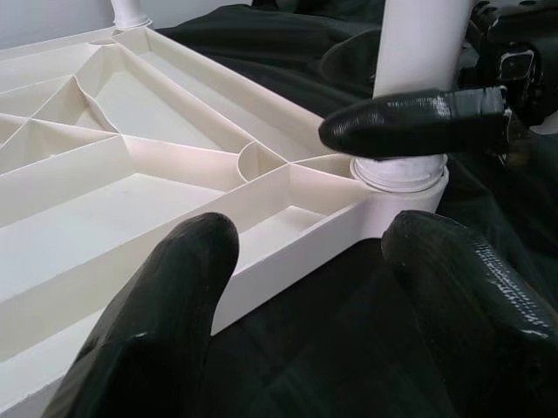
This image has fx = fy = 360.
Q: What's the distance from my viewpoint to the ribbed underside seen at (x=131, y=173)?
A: The camera is 15.5 cm from the ribbed underside seen at (x=131, y=173).
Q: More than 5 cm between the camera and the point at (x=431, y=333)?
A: yes
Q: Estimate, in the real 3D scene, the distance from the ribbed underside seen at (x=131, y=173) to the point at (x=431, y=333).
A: Estimated: 13.4 cm.
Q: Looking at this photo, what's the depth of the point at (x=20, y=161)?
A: It's 14.8 cm away.
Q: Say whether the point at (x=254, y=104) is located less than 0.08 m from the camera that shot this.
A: no
